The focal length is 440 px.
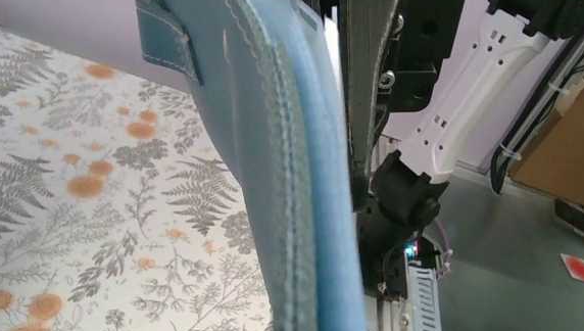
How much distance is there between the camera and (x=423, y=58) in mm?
171

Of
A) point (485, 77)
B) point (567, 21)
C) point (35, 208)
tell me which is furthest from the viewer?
point (35, 208)

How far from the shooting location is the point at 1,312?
1.366 feet

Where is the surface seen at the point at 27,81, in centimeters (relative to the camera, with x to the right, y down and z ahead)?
(-40.3, -12.8, 69.7)

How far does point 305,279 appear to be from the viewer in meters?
0.07

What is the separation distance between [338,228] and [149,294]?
44.4 cm

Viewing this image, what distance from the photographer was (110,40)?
84.6cm

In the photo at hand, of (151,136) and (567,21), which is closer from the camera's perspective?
(567,21)

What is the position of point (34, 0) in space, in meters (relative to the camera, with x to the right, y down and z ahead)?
(-0.461, -0.295, 0.825)

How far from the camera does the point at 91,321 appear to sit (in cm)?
43.2

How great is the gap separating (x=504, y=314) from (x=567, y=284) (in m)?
0.18

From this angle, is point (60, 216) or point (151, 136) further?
point (151, 136)

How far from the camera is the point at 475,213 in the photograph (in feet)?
2.52

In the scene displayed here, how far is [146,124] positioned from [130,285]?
11.94 inches

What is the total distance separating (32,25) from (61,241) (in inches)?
21.49

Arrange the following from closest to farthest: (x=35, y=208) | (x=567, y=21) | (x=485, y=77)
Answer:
(x=567, y=21)
(x=485, y=77)
(x=35, y=208)

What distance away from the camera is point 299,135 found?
8.3 centimetres

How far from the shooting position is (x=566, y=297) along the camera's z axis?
658mm

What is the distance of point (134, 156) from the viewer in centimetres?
63.5

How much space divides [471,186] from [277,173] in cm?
83.3

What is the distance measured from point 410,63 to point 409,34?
0.039ft

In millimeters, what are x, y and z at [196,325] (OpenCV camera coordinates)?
(-99, 167, 459)
